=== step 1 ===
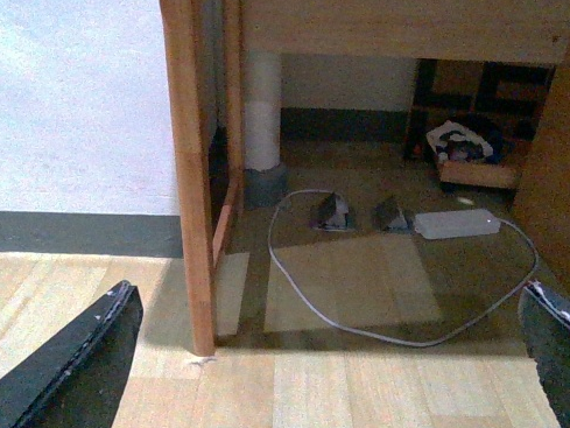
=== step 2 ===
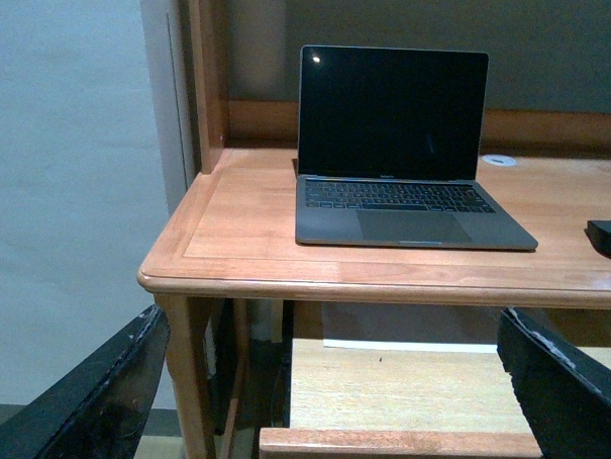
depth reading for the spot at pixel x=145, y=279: 409 mm
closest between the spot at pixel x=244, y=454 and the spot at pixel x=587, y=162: The spot at pixel x=587, y=162
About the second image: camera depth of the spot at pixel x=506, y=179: 664 mm
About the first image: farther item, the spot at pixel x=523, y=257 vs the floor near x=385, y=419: The spot at pixel x=523, y=257
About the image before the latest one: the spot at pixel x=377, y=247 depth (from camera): 1036 mm
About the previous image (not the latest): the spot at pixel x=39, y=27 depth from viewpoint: 782 mm
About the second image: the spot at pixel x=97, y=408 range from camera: 69 mm
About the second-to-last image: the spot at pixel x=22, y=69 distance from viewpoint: 827 mm
